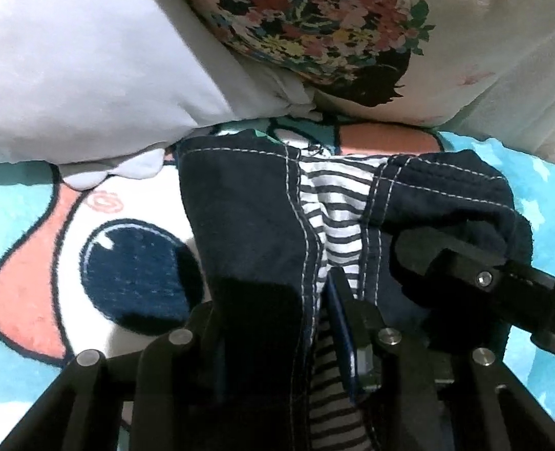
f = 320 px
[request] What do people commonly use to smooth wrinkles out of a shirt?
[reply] A clothes iron
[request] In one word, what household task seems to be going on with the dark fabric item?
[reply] Folding
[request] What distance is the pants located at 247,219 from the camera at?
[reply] approximately 0.098 metres
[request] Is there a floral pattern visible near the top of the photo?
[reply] Yes, there is a floral pattern near the top.
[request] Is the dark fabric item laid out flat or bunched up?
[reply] Bunched up
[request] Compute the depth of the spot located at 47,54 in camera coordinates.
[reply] approximately 0.138 metres
